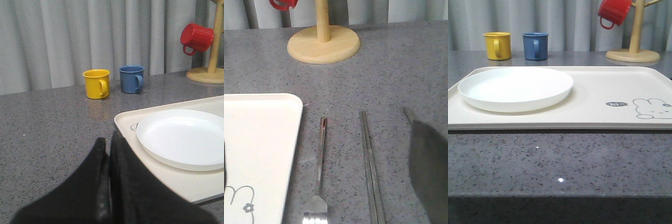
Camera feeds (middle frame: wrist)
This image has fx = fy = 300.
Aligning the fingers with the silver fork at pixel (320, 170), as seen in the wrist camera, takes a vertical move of 16.6 cm down.
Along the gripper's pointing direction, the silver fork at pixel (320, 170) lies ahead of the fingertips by 19.8 cm.
